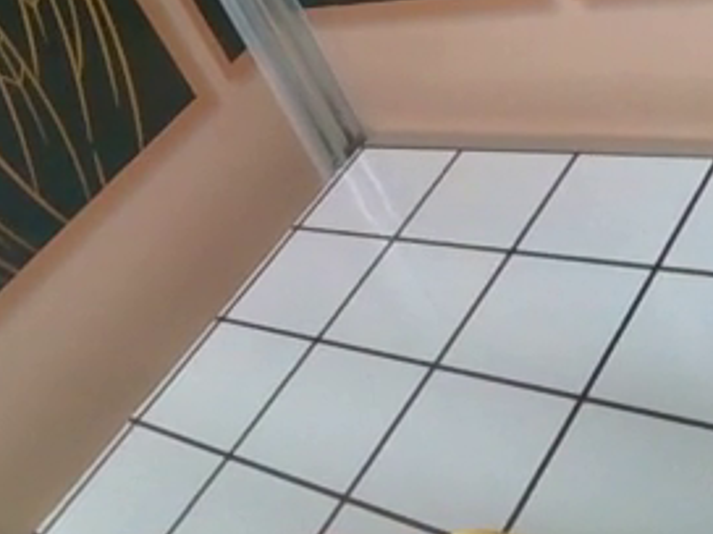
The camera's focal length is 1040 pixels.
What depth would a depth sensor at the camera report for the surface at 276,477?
62.3 cm

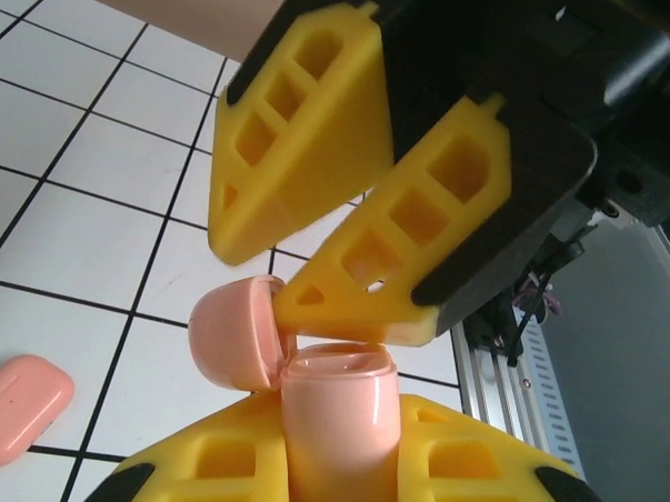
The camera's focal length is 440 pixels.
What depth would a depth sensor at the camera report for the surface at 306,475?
6.7 cm

